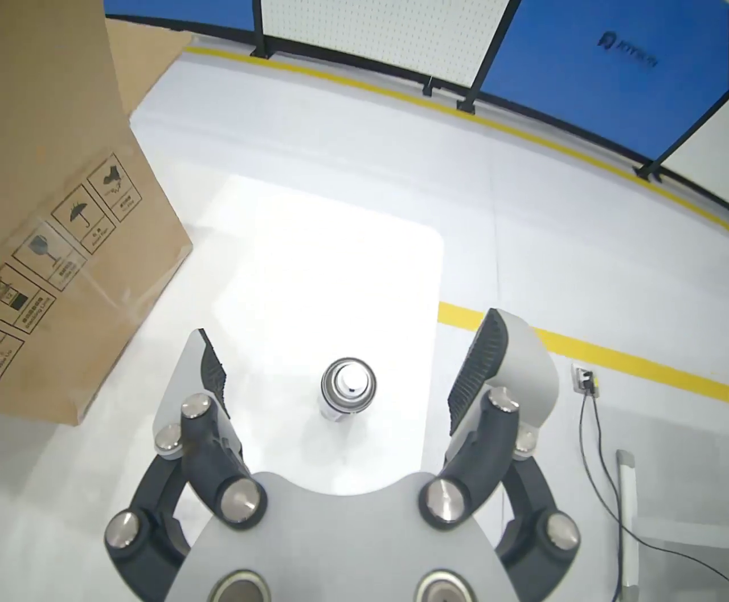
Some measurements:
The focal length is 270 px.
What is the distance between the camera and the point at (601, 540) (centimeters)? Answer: 79.0
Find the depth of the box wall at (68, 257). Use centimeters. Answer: 20.3
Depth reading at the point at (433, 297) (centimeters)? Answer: 37.5
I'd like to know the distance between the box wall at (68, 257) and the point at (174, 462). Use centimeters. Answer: 23.0
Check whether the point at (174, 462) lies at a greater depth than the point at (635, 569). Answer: no
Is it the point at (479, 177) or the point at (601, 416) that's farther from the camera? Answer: point at (479, 177)
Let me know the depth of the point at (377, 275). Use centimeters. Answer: 37.6
